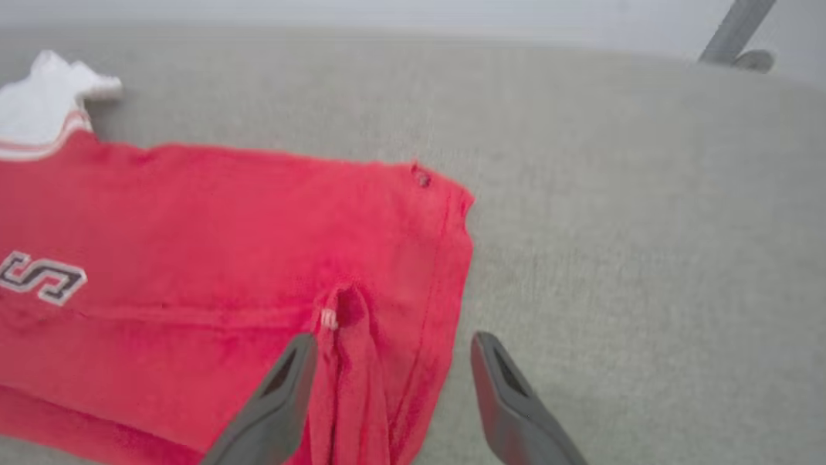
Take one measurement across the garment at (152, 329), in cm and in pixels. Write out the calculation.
Physical size ≈ 19.5 cm
Edges: (108, 463), (213, 147)
Apparent size = √((213 − 108)² + (463 − 147)²) = 333 px
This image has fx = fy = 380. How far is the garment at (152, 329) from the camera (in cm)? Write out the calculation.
Distance = focal length × physical size ÷ apparent size = 380 × 19.5 ÷ 333 = 22.3 cm
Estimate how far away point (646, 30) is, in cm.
39.7
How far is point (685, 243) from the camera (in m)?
0.21
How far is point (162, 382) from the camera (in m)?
0.20
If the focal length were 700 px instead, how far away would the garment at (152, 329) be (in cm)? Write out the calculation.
Distance = focal length × physical size ÷ apparent size = 700 × 19.5 ÷ 333 = 41.0 cm
